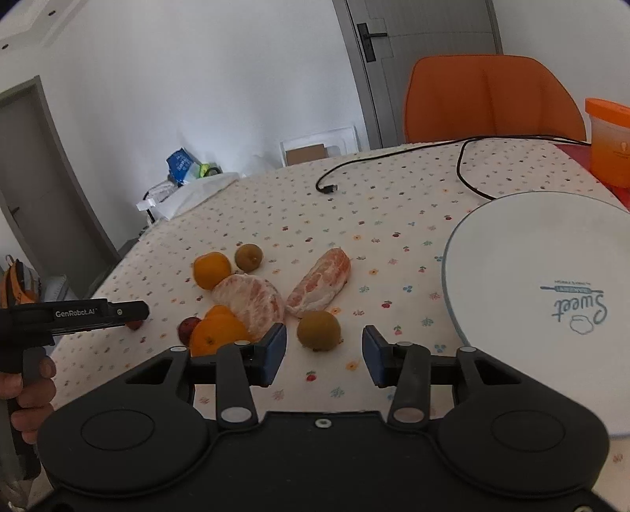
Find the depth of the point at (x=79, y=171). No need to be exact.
Roughly 199 centimeters

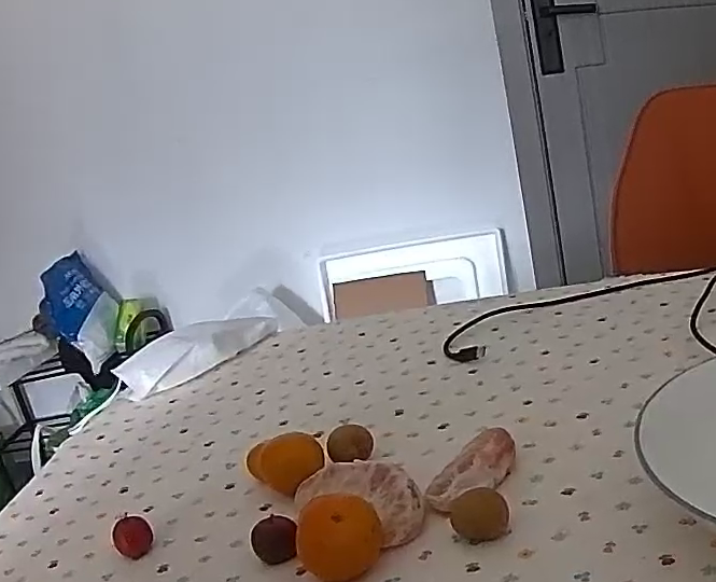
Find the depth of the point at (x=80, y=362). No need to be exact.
Roughly 209 centimeters

